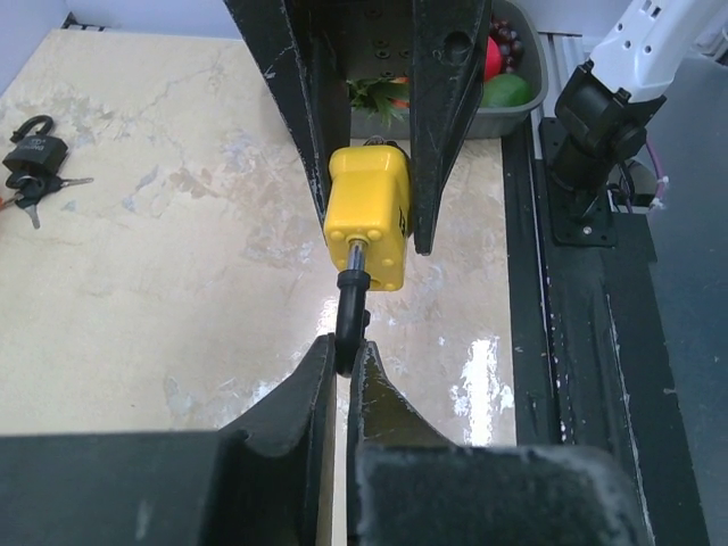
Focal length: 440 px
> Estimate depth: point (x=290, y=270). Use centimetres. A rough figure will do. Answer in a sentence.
In this image, the depth of point (x=290, y=270) is roughly 49 centimetres.
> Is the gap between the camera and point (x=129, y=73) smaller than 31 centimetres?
no
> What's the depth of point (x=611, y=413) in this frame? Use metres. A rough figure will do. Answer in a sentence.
The distance between the lens and point (x=611, y=413) is 0.41 metres.
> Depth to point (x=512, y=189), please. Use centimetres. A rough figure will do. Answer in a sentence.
The depth of point (x=512, y=189) is 55 centimetres.
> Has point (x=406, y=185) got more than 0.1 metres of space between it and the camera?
yes
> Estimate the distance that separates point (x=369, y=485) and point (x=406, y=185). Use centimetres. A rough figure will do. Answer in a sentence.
Point (x=369, y=485) and point (x=406, y=185) sit about 14 centimetres from each other.
